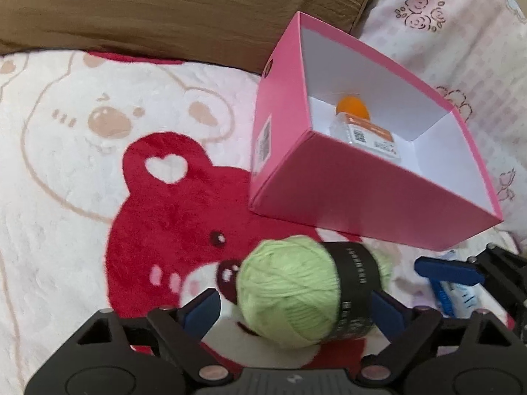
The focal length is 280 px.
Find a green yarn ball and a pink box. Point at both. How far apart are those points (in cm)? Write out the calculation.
Green yarn ball: at (286, 283), depth ≈ 16.1 cm
Pink box: at (432, 201), depth ≈ 22.1 cm
Offset across the image ≈ 13.9 cm
Depth offset = 22.1 - 16.1 = 6.0 cm
Straight-line distance = sqrt(offset across the image^2 + depth offset^2) = sqrt(13.9^2 + 6.0^2) = 15.1 cm
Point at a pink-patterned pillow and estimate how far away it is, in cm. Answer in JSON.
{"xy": [479, 52], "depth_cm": 29.5}
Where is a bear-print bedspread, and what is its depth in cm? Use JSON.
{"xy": [122, 159], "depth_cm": 18.7}
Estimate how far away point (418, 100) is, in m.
0.34
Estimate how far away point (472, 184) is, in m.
0.32
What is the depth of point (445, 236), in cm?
29.8
